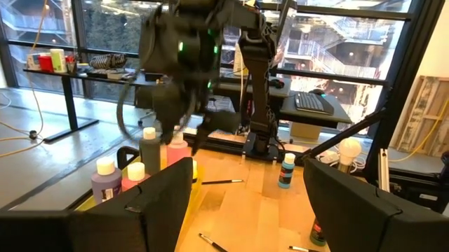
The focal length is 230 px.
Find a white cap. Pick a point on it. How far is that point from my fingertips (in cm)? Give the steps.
Where the fingertips would meet: pixel (247, 167), depth ~ 11.0 cm
White cap: pixel (105, 162), depth ~ 38.7 cm
Ahead = object depth - fingertip depth = 38.7 - 11.0 = 27.7 cm
Right of the fingertips ~ -21.8 cm
Down from the fingertips ~ 3.9 cm
Straight-line distance = sqrt(ahead**2 + right**2 + down**2) = sqrt(27.7**2 + (-21.8)**2 + 3.9**2) = 35.5 cm
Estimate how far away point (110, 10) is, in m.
3.398
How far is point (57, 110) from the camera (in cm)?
332.7
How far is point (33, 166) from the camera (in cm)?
204.7
